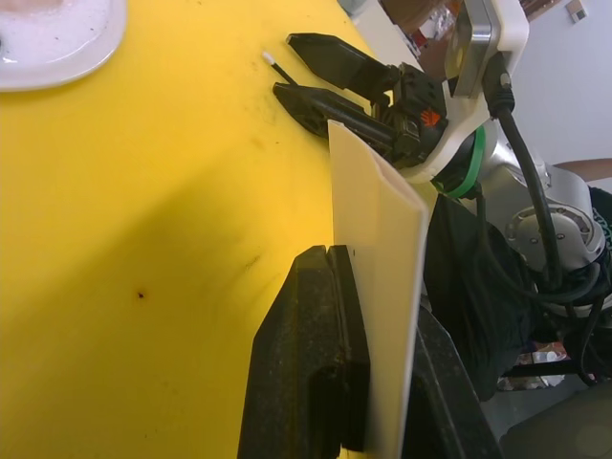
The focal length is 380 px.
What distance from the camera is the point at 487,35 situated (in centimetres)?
18.0

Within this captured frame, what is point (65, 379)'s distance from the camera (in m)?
0.095

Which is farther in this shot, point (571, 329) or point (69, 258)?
point (571, 329)

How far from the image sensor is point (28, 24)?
0.113 meters

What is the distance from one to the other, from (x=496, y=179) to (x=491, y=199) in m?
0.016

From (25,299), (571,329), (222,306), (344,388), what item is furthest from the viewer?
(571,329)

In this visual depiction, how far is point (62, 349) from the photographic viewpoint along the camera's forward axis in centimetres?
9.7

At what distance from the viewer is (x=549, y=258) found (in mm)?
208

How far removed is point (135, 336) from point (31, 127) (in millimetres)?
72

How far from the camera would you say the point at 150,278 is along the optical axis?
121mm

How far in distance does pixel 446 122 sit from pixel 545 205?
7.5cm

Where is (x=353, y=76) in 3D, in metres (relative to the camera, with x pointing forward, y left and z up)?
(0.257, -0.035, 0.101)

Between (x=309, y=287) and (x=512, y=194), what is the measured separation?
23.3 centimetres

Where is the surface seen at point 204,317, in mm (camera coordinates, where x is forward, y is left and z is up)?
(128, 33, -32)

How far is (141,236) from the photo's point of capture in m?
0.125

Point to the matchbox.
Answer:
(377, 288)

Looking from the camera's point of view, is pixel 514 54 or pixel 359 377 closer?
pixel 359 377

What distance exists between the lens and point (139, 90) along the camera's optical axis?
15.2 centimetres
